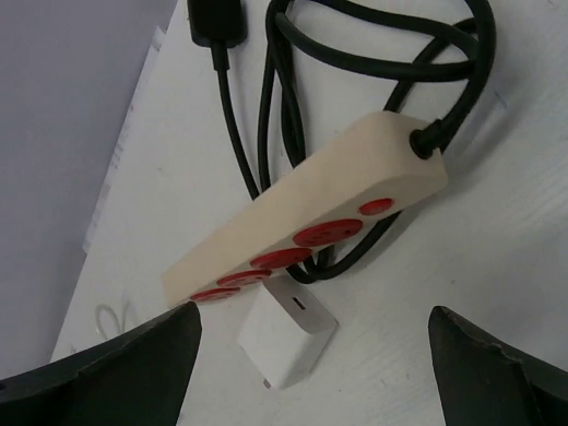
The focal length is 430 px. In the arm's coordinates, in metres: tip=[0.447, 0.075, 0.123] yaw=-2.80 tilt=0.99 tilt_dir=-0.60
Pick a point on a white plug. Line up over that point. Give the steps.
White plug: at (286, 330)
Going straight down, the gripper lands at: (454, 280)
Error right in the image ≈ -0.096 m
Error up in the image ≈ -0.039 m
Image right, in the arm's axes = (cos(yaw), sin(yaw)) = (cos(-2.80), sin(-2.80)) = (-0.942, -0.335)
Image up, in the arm's axes = (-sin(yaw), cos(yaw)) = (0.335, -0.942)
Move = error right * image right + error up * image up = -0.096 * (-0.942, -0.335) + (-0.039) * (0.335, -0.942) = (0.077, 0.069) m
Target = tip + move = (0.447, 0.075) + (0.077, 0.069) = (0.524, 0.144) m
Distance to move = sqrt(0.077^2 + 0.069^2) = 0.103 m
Lined up before the move (within 0.02 m)? 0.103 >= 0.02, so no
